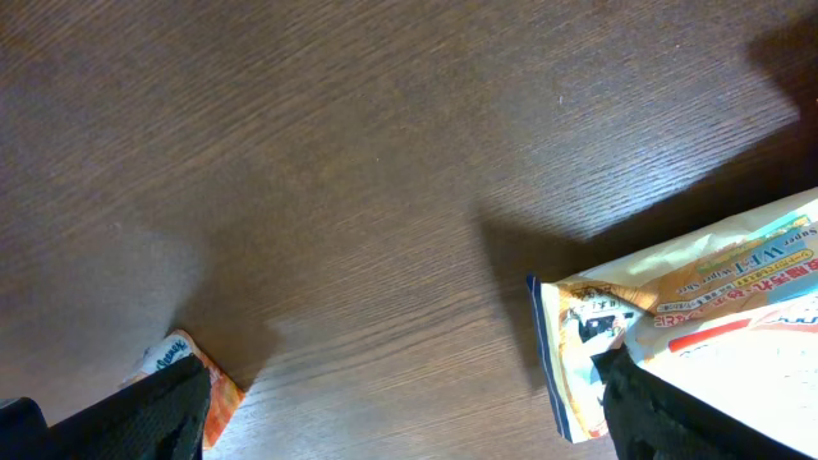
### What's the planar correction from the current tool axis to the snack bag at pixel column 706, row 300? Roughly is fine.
Right: 156 mm, then down: 52 mm.

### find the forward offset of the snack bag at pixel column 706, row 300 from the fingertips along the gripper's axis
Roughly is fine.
Approximately 109 mm.

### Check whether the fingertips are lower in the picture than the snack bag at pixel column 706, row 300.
Yes.

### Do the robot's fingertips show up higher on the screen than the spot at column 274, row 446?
Yes.

